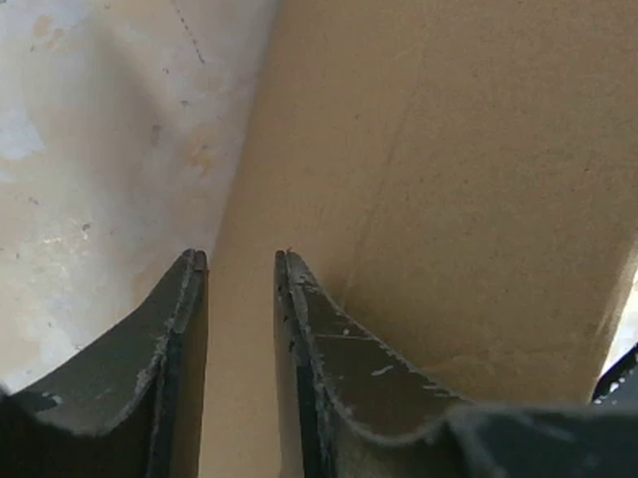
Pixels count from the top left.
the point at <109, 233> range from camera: 21.0 centimetres
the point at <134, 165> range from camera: 20.7 centimetres
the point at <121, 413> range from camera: 6.9 centimetres
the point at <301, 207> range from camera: 17.8 centimetres
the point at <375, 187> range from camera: 15.2 centimetres
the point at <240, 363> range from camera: 18.3 centimetres
